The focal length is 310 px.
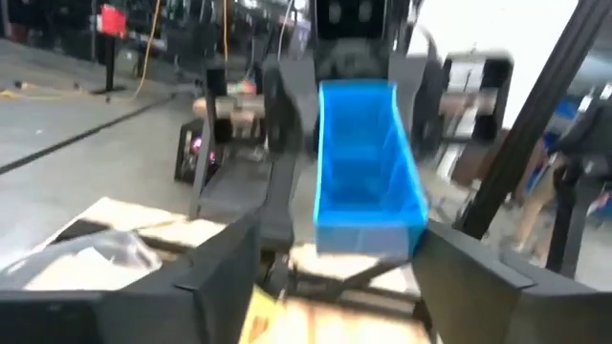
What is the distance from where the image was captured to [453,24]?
338.0 cm

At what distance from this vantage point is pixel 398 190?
103 mm

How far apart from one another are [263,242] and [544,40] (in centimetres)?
398.3

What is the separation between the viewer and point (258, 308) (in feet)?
1.658

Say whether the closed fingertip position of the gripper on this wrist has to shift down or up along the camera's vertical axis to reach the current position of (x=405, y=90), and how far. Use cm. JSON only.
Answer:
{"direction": "up", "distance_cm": 6.2}

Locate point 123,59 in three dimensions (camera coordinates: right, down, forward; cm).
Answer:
(-257.9, -161.6, 430.1)

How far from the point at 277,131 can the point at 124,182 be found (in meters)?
2.507

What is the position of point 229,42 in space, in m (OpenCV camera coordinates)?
(-1.001, -1.702, 3.963)

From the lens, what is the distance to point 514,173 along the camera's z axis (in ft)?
1.687

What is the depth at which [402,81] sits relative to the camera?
6.41 inches

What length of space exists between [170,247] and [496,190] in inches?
24.98

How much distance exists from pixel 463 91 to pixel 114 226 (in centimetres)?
70.7

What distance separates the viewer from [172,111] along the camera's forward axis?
4.005 meters

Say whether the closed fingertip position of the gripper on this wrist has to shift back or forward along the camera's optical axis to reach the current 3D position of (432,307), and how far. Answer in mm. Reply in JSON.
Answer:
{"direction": "back", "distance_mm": 22}

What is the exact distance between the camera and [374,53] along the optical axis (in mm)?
191

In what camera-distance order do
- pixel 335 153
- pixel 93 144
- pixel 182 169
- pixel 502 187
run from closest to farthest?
1. pixel 335 153
2. pixel 502 187
3. pixel 182 169
4. pixel 93 144

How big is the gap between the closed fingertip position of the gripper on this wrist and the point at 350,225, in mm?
21

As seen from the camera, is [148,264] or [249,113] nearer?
[249,113]

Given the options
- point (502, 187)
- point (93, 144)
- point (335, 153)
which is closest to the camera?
point (335, 153)

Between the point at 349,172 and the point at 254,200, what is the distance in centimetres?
205.1

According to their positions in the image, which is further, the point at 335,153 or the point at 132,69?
the point at 132,69

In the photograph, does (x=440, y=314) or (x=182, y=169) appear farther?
(x=182, y=169)

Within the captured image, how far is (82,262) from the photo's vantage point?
0.496 meters

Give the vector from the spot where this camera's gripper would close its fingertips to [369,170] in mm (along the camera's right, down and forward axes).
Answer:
(14, -21, 13)

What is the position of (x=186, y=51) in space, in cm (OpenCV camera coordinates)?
(-158.5, -162.3, 403.6)

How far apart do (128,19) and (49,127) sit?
1.922 meters

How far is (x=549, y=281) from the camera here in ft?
0.199
